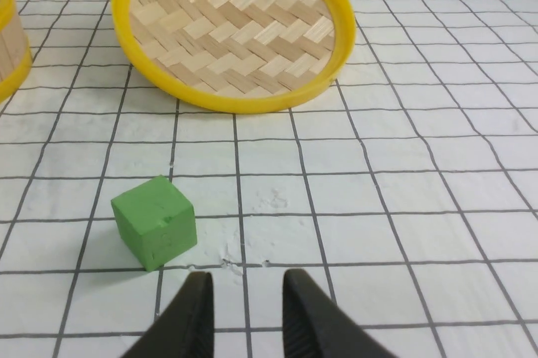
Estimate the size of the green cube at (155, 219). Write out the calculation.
Physical span ≈ 4.7 cm
Endpoints: (136, 187), (177, 255)
Apparent span = √((177 − 136)² + (255 − 187)²) = 79 px
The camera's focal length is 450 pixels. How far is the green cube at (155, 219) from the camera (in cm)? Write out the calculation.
Depth = focal length × physical span / apparent span = 450 × 4.7 / 79 = 26.8 cm
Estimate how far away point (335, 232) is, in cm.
28.4
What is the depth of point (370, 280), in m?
0.258
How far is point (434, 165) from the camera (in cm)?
33.2
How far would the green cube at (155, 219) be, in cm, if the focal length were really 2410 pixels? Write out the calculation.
Depth = focal length × physical span / apparent span = 2410 × 4.7 / 79 = 143.4 cm
